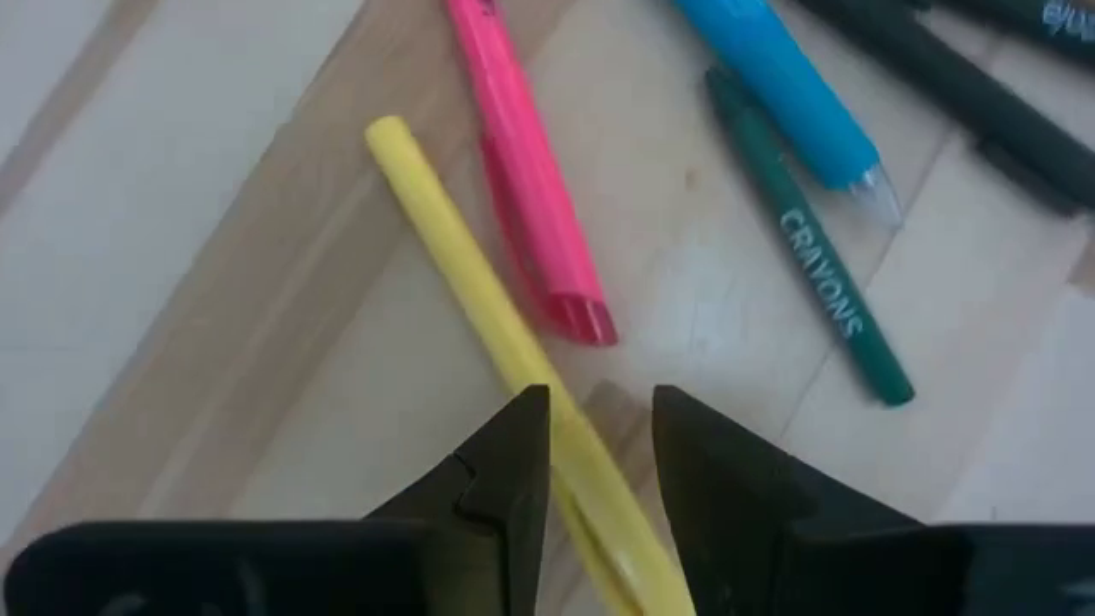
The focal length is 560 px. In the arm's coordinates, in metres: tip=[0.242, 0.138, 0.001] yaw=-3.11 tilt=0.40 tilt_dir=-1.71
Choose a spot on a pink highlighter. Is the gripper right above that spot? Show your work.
Pink highlighter: at (520, 163)
Spot straight below the gripper: (590, 397)
Gap right in the image ≈ -0.016 m
Gap up in the image ≈ 0.051 m
Image right, in the arm's axes = (cos(yaw), sin(yaw)) = (cos(-3.11), sin(-3.11)) = (-1.000, -0.032)
Image up, in the arm's axes = (-sin(yaw), cos(yaw)) = (0.032, -1.000)
Move = gap right · image right + gap up · image up = -0.016 · (-1.000, -0.032) + 0.051 · (0.032, -1.000) = (0.018, -0.050) m
New position = tip + move = (0.242, 0.138) + (0.018, -0.050) = (0.260, 0.088) m
Length of the move = √(0.018² + (-0.050)²) = 0.053 m
Lined up (within 0.02 m)? 0.053 ≥ 0.02, so no
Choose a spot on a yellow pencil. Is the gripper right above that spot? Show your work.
Yellow pencil: at (497, 325)
Spot straight below the gripper: (590, 397)
Gap right in the image ≈ -0.022 m
Gap up in the image ≈ 0.016 m
Image right, in the arm's axes = (cos(yaw), sin(yaw)) = (cos(-3.11), sin(-3.11)) = (-1.000, -0.032)
Image up, in the arm's axes = (-sin(yaw), cos(yaw)) = (0.032, -1.000)
Move = gap right · image right + gap up · image up = -0.022 · (-1.000, -0.032) + 0.016 · (0.032, -1.000) = (0.023, -0.015) m
New position = tip + move = (0.242, 0.138) + (0.023, -0.015) = (0.265, 0.123) m
Length of the move = √(0.023² + (-0.015)²) = 0.027 m
Lined up (within 0.02 m)? 0.027 ≥ 0.02, so no
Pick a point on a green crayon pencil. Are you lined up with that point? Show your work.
Green crayon pencil: at (822, 293)
Spot straight below the gripper: (590, 397)
Gap right in the image ≈ 0.053 m
Gap up in the image ≈ 0.023 m
Image right, in the arm's axes = (cos(yaw), sin(yaw)) = (cos(-3.11), sin(-3.11)) = (-1.000, -0.032)
Image up, in the arm's axes = (-sin(yaw), cos(yaw)) = (0.032, -1.000)
Move = gap right · image right + gap up · image up = 0.053 · (-1.000, -0.032) + 0.023 · (0.032, -1.000) = (-0.052, -0.025) m
New position = tip + move = (0.242, 0.138) + (-0.052, -0.025) = (0.190, 0.113) m
Length of the move = √((-0.052)² + (-0.025)²) = 0.058 m
Lined up (within 0.02 m)? 0.058 ≥ 0.02, so no
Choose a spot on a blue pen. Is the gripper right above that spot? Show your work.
Blue pen: at (779, 77)
Spot straight below the gripper: (590, 397)
Gap right in the image ≈ 0.039 m
Gap up in the image ≈ 0.070 m
Image right, in the arm's axes = (cos(yaw), sin(yaw)) = (cos(-3.11), sin(-3.11)) = (-1.000, -0.032)
Image up, in the arm's axes = (-sin(yaw), cos(yaw)) = (0.032, -1.000)
Move = gap right · image right + gap up · image up = 0.039 · (-1.000, -0.032) + 0.070 · (0.032, -1.000) = (-0.037, -0.071) m
New position = tip + move = (0.242, 0.138) + (-0.037, -0.071) = (0.205, 0.067) m
Length of the move = √((-0.037)² + (-0.071)²) = 0.080 m
Lined up (within 0.02 m)? 0.080 ≥ 0.02, so no
